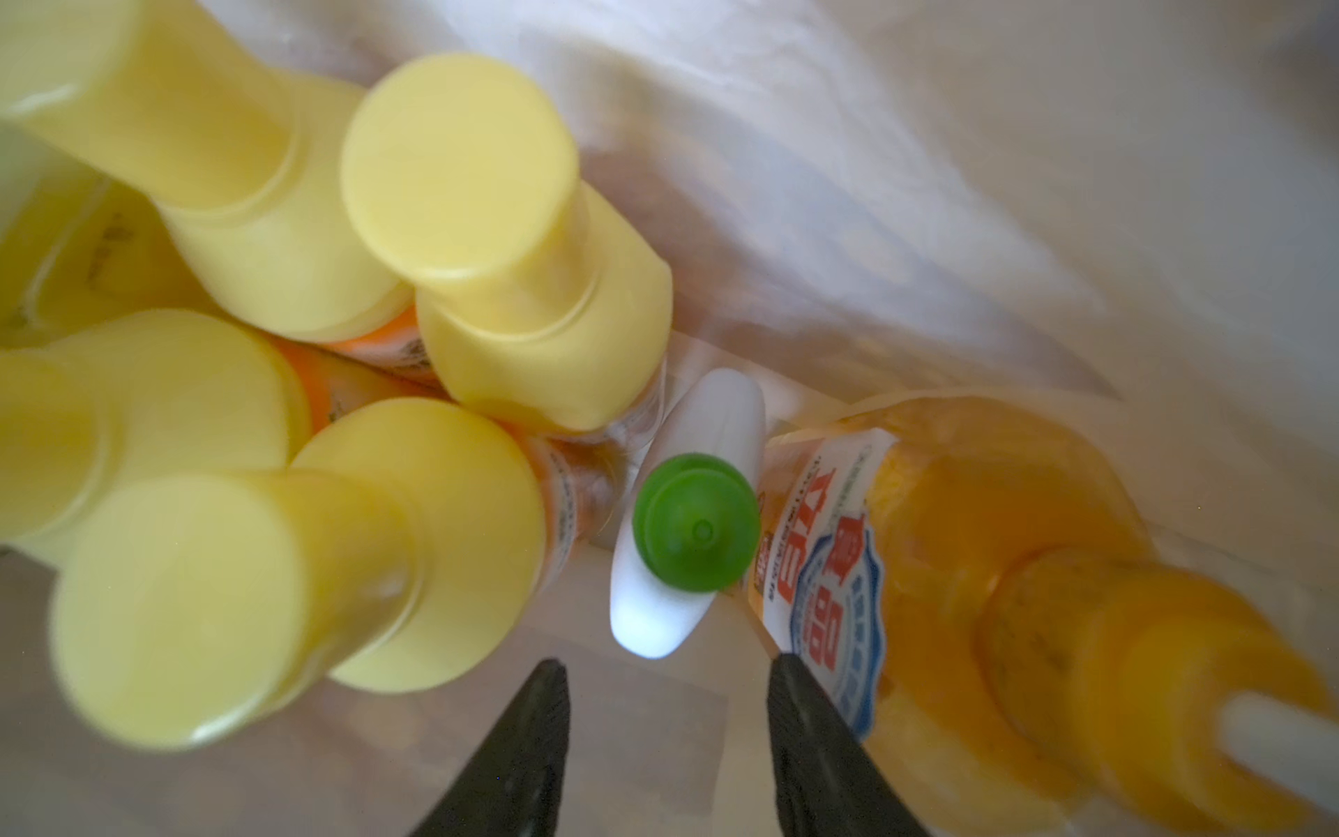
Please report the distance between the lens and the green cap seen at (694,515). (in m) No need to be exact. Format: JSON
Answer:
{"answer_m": 0.10}
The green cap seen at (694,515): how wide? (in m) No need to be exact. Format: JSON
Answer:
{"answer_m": 0.03}
